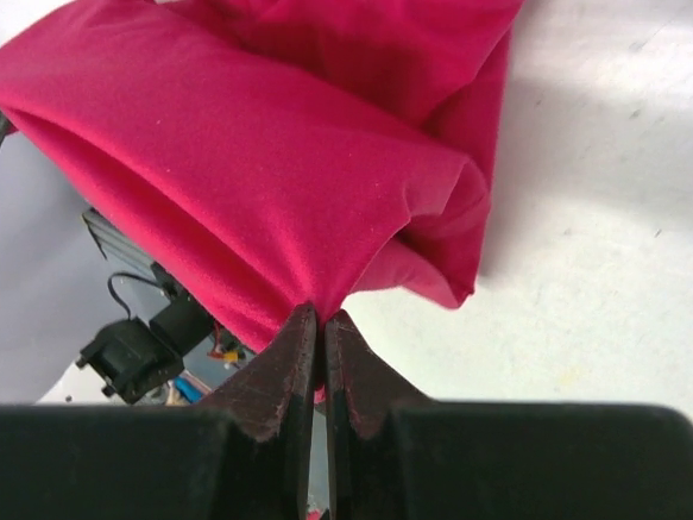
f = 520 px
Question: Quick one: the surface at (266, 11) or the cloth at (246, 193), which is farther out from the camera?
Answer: surface at (266, 11)

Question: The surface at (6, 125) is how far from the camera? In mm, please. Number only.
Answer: 246

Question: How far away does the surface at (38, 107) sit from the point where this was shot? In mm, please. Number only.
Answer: 195

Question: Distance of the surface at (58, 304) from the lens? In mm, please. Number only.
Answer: 869

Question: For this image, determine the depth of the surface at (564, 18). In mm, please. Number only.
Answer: 179

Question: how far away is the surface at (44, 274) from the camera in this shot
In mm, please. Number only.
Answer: 825

